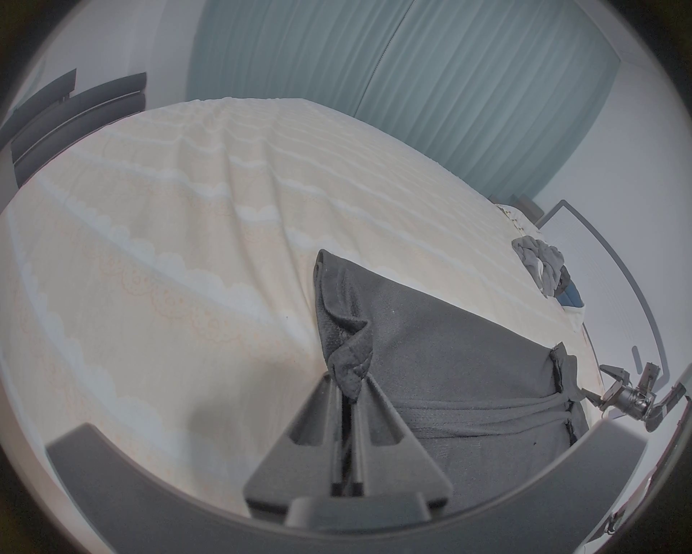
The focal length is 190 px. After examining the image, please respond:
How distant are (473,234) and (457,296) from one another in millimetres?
247

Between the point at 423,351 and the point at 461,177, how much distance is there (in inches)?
68.22

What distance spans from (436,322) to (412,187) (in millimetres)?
304

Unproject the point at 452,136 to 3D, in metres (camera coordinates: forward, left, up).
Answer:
(1.093, -0.810, 1.068)

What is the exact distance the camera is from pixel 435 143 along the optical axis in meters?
1.15

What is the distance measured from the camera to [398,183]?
0.32m

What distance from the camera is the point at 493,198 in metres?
1.34

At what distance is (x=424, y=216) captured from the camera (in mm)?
277

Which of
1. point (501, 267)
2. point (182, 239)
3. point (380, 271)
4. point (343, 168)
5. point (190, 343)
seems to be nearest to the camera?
point (190, 343)

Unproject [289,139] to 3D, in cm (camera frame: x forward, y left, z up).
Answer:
(27.1, 9.7, 23.9)

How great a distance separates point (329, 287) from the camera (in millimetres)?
119

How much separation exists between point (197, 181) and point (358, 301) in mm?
180

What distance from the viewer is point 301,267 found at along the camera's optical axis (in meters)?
0.13

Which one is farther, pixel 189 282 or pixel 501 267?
pixel 501 267

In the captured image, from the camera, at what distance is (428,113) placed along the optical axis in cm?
101.0

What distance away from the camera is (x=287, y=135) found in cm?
27.9

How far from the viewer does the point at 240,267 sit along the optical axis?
0.11m

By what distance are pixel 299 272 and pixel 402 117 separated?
1552mm

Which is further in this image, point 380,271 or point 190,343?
point 380,271

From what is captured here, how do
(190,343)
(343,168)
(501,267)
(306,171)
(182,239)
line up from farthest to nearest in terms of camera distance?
(501,267) → (343,168) → (306,171) → (182,239) → (190,343)

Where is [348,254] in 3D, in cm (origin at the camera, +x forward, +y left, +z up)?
(15.5, -0.2, 1.9)

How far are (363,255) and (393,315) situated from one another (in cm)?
5.8

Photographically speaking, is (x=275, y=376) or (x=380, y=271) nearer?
(x=275, y=376)
